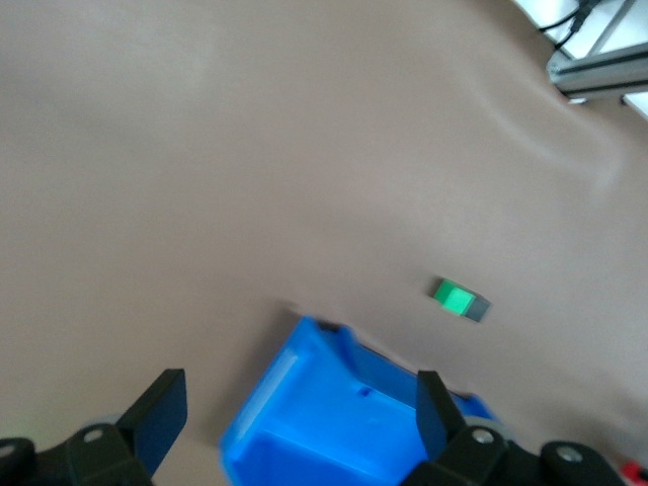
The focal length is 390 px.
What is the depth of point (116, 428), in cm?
11.0
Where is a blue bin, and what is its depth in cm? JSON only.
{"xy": [327, 419], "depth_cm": 64.0}
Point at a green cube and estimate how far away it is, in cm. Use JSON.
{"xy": [456, 299], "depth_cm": 57.9}
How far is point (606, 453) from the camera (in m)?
0.72
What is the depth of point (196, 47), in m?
0.47
